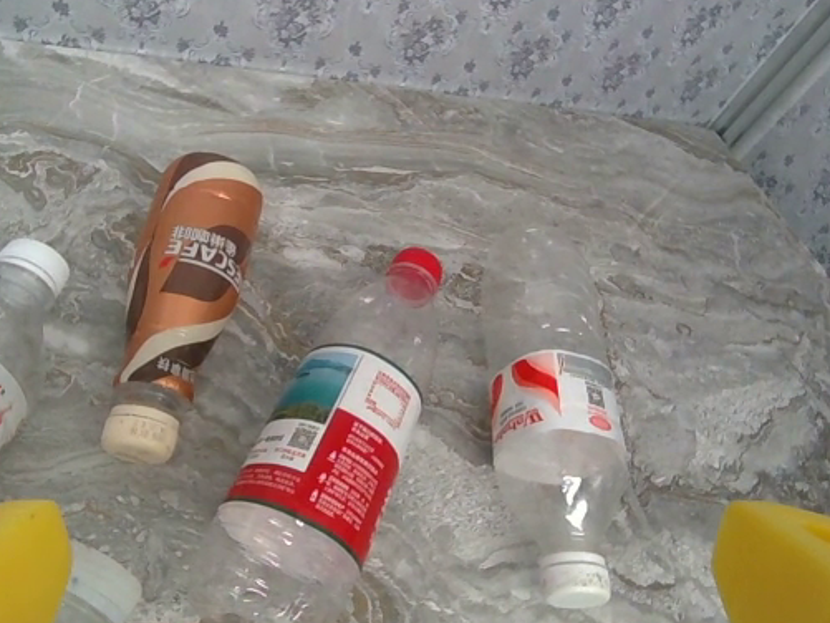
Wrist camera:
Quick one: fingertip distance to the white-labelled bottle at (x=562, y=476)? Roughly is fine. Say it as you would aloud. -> twenty-five centimetres
